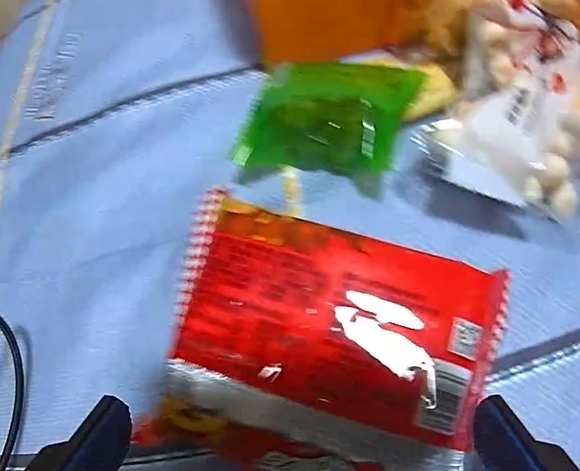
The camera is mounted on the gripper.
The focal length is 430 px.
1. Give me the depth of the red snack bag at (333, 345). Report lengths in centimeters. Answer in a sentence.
Relative to the camera, the red snack bag at (333, 345) sits at a depth of 11.7 centimeters.
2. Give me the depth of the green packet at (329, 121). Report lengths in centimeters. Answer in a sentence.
Relative to the camera, the green packet at (329, 121) sits at a depth of 15.2 centimeters.
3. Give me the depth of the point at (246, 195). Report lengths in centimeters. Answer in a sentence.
Relative to the camera, the point at (246, 195) sits at a depth of 17.1 centimeters.
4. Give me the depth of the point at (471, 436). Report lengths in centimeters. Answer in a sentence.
Relative to the camera, the point at (471, 436) sits at a depth of 10.7 centimeters.
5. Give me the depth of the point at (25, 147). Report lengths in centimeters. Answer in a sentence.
Relative to the camera, the point at (25, 147) sits at a depth of 20.6 centimeters.
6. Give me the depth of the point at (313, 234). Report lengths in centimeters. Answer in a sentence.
Relative to the camera, the point at (313, 234) sits at a depth of 13.2 centimeters.
